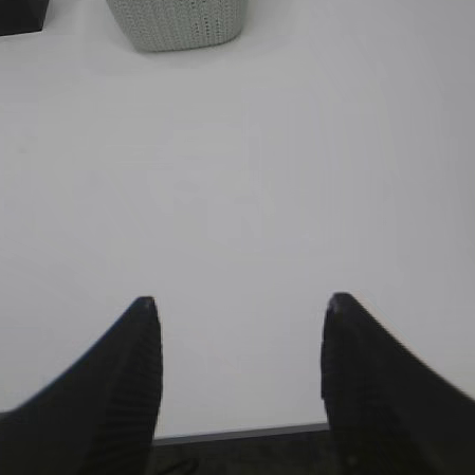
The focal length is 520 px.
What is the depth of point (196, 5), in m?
0.500
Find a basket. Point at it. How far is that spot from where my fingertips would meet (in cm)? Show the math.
Where the fingertips would meet: pixel (238, 309), depth ≈ 12.1 cm
Basket: pixel (162, 15), depth ≈ 50.7 cm
Ahead = object depth − fingertip depth = 50.7 − 12.1 = 38.6 cm
Right of the fingertips ≈ -7.8 cm
Down from the fingertips ≈ -20.6 cm
Distance = √(ahead² + right² + down²) = √(38.6² + (-7.8)² + (-20.6)²) = 44.4 cm
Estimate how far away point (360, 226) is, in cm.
39.7
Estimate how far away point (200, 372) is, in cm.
34.0
